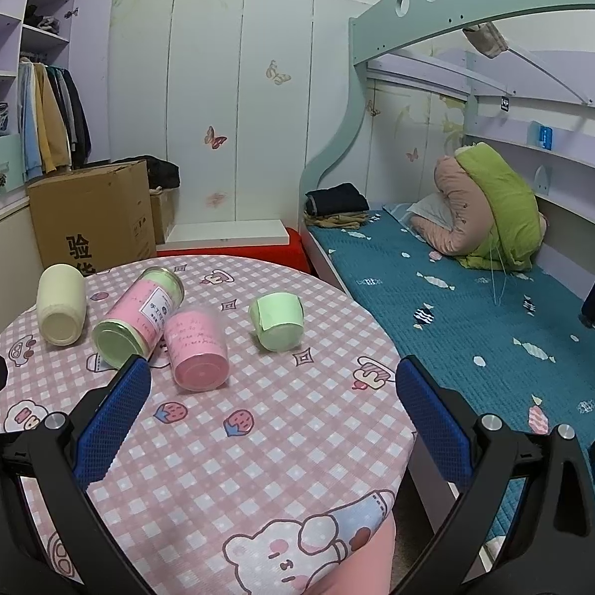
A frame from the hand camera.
Input: Of the pink cup at (195,338) and the small green cup at (277,313), which has the smaller depth?
Output: The nearer one is the pink cup.
Input: Is the small green cup at (277,313) small enough across to fit a 3 cm opening?
Output: no
Input: How far away from the viewer does the teal mattress at (523,360) sit? (Unit: centimeters)
Output: 64.1 cm or so.
